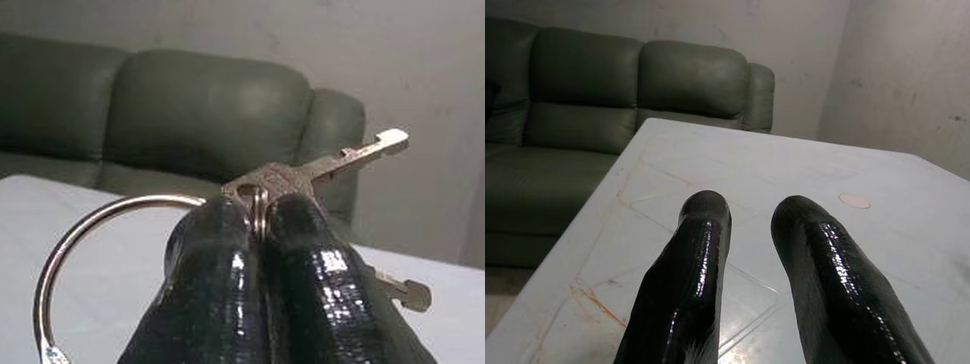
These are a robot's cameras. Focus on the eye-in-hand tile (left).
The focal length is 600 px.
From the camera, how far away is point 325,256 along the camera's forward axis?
0.248ft

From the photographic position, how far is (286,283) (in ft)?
0.24

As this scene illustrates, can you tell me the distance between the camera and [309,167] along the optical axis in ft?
0.42

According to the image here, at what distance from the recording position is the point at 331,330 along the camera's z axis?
0.07m

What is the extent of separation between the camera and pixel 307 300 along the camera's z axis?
7.0cm

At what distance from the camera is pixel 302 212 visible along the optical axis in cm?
9.0

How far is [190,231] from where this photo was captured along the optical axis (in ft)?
0.28

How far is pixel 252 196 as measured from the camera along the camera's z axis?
108mm
